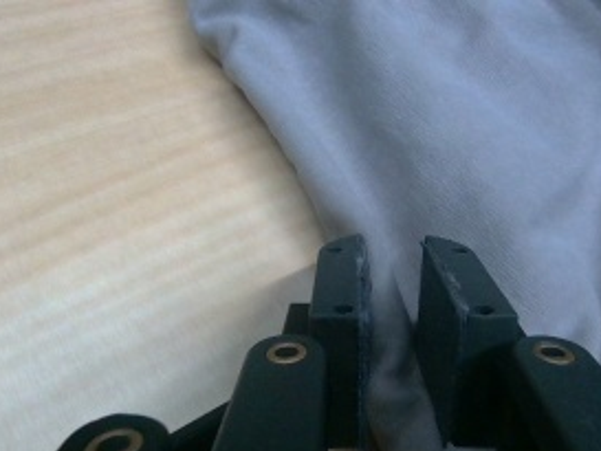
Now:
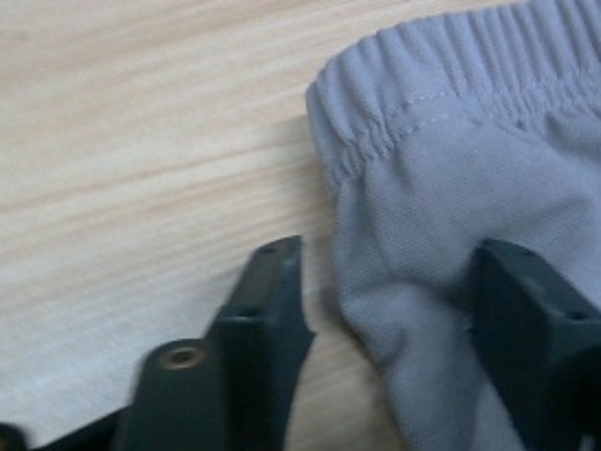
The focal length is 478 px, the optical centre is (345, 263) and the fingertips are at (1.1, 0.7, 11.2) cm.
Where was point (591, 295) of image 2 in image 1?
[374, 10]
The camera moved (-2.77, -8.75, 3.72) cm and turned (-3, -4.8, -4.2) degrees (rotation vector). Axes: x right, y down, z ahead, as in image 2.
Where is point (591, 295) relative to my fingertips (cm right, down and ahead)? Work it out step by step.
Same point in image 1: (374, 10)
Lens distortion: small
Corrected for the turn = (374, 10) rotated by (3, 4.8, 4.2) degrees = (436, -21)
Shift in y = -21 - 295 = -316 px
Pixels from centre = -21 - 263 = -284 px
Depth = (focal length × move down - pixels from centre × move ahead) / shift = (478 × (-8.75) - (-284) × 3.72) / (-316) = (-4182.5 - (-1056.48)) / (-316) = -3126.02 / (-316) = 9.9 cm
Right of the camera = (x - centre x) × depth / focal length = (591 - 345) × 9.9 / 478 = 5.1 cm
Down from the camera = (y - centre y) × depth / focal length = (295 - 263) × 9.9 / 478 = 0.7 cm
Offset = (right, down, depth) - fingertips = (5.1, 0.7, 9.9) - (1.1, 0.7, 11.2) = (4.0, 0.0, -1.3) cm
Between the fingers? maybe
